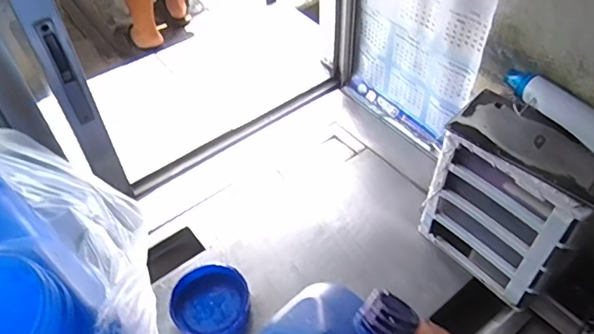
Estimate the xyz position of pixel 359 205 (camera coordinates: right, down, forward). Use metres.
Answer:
(0.116, 0.070, 0.913)

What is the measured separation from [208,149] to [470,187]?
21.04 inches

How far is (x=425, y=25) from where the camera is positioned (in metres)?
0.854

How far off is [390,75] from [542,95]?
38.4 centimetres

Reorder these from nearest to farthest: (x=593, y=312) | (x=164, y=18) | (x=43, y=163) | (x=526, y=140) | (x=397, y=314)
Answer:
(x=397, y=314)
(x=43, y=163)
(x=526, y=140)
(x=593, y=312)
(x=164, y=18)

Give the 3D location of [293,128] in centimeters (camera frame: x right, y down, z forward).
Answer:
(-0.6, -8.3, 106.1)

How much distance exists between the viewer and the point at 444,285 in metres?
0.799

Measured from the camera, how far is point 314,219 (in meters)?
0.898

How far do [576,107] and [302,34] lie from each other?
0.721m

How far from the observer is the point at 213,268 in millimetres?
807

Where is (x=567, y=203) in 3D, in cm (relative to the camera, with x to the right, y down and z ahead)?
(33.2, 4.4, 59.5)

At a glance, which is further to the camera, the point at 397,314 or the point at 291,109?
the point at 291,109

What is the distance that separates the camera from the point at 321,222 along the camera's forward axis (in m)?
0.887

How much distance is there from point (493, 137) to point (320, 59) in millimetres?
585

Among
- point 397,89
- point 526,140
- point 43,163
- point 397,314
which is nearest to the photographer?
point 397,314

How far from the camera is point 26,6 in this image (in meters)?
0.627

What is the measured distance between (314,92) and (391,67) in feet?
0.662

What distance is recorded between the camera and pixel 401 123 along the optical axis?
1.032 meters

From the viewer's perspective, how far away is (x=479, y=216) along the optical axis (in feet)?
2.392

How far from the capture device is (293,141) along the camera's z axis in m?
1.035

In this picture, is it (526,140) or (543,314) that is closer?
(526,140)

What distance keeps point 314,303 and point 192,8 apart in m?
1.777

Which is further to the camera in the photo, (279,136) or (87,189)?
(279,136)
